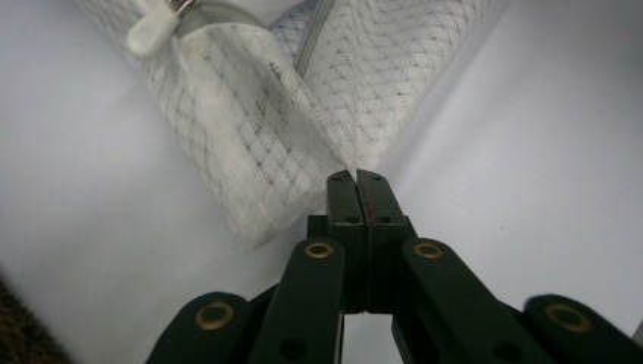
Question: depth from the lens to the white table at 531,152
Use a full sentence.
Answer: From the viewpoint of this photo, the white table at 531,152 is 14.7 cm away.

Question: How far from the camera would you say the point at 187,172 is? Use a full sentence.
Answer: Along the camera's viewing axis, the point at 187,172 is 13.5 cm out.

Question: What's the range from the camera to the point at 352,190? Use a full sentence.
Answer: The distance from the camera to the point at 352,190 comes out to 9.3 cm.

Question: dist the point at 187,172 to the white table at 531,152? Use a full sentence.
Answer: The distance separating the point at 187,172 and the white table at 531,152 is roughly 15.0 cm.

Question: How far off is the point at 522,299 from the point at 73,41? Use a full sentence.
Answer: The direct distance between the point at 73,41 and the point at 522,299 works out to 22.0 cm.

